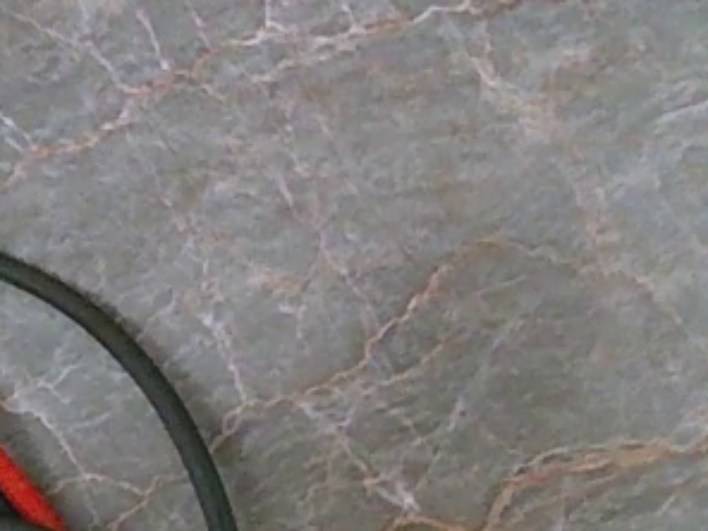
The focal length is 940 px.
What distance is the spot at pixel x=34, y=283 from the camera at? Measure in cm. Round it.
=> 11 cm
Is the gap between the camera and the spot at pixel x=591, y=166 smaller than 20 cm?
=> yes
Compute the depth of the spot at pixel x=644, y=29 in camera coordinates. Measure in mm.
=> 109 mm
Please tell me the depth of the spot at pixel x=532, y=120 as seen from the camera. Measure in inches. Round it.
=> 4 in
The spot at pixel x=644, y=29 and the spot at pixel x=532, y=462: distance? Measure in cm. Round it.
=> 5 cm
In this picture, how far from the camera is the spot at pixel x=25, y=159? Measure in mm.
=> 116 mm
